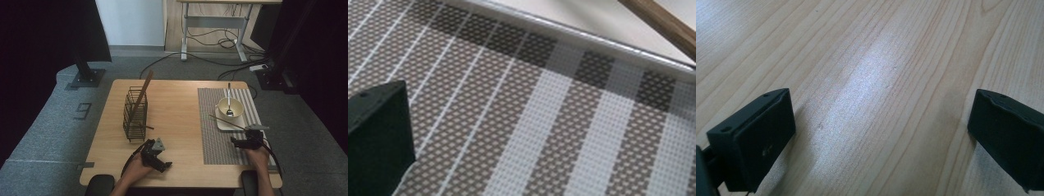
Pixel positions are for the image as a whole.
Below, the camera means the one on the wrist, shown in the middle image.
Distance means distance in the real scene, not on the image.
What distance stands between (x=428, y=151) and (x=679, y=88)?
0.09 m

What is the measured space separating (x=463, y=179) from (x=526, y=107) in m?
0.03

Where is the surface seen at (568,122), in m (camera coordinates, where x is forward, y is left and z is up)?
(0.114, -0.016, -0.008)

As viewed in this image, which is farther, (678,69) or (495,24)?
(495,24)

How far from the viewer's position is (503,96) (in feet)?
0.39

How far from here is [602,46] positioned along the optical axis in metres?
0.11

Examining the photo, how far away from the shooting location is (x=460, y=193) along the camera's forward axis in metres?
0.11

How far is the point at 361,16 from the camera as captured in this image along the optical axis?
141 millimetres

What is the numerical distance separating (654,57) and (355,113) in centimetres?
7.4

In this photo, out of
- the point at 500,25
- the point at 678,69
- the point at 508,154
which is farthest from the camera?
the point at 500,25

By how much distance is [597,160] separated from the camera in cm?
10.8

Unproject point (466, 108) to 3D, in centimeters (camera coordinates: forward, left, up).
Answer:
(11.9, 1.9, -0.4)

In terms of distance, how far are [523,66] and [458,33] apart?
0.03 meters

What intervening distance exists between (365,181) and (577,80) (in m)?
0.07

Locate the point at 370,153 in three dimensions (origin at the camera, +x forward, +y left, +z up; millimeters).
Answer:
(71, 30, -11)

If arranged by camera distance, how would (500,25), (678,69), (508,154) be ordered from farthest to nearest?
1. (500,25)
2. (508,154)
3. (678,69)

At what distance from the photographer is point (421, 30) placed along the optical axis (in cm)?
13.5

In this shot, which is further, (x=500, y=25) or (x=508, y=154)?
(x=500, y=25)

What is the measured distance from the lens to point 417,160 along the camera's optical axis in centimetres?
11.3

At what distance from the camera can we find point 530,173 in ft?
0.35

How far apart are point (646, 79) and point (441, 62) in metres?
0.07

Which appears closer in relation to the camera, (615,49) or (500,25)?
(615,49)

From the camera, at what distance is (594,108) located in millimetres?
115
